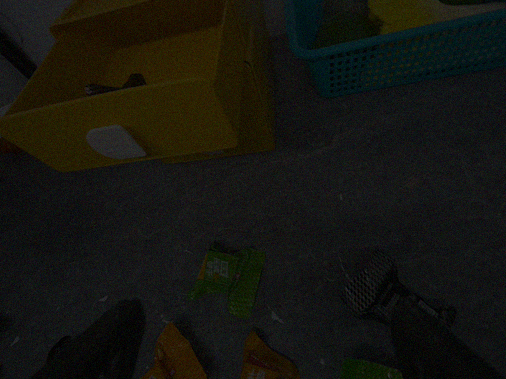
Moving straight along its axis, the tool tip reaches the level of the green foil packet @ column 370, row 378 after 5.7 centimetres.
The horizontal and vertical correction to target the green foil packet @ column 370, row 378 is 8.4 centimetres to the right and 15.6 centimetres down.
